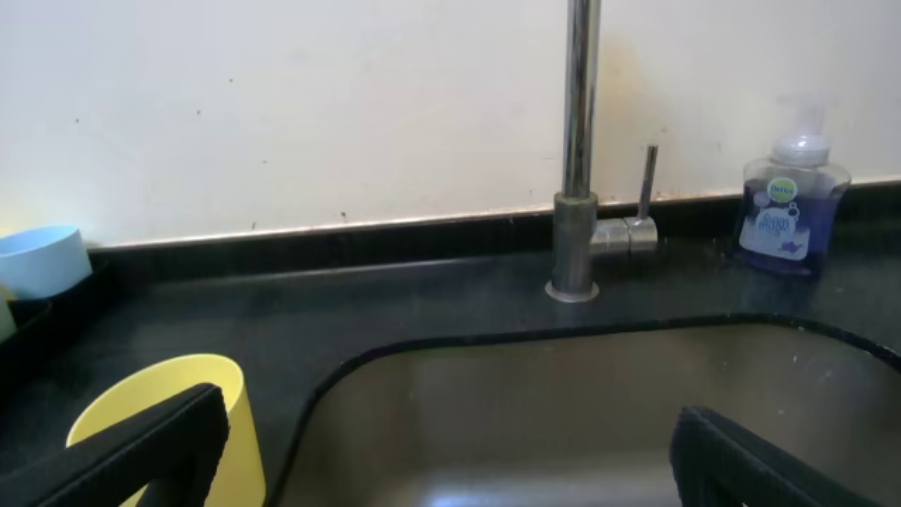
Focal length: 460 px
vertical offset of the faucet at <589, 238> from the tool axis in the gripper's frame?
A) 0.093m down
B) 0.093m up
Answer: A)
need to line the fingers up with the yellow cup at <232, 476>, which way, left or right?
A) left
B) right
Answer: A)
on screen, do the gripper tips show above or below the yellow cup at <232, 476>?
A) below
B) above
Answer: B)
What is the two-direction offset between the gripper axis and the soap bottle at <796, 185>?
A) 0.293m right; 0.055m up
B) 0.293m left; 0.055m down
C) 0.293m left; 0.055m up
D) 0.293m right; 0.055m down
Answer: D)
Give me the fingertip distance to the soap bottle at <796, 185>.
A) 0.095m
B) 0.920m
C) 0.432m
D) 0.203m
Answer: C)
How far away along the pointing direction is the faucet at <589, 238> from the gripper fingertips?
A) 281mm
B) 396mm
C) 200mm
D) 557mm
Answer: A)
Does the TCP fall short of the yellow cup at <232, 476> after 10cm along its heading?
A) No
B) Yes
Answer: A)
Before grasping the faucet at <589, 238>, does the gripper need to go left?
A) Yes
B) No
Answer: B)
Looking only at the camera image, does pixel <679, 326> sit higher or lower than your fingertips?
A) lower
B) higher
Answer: B)
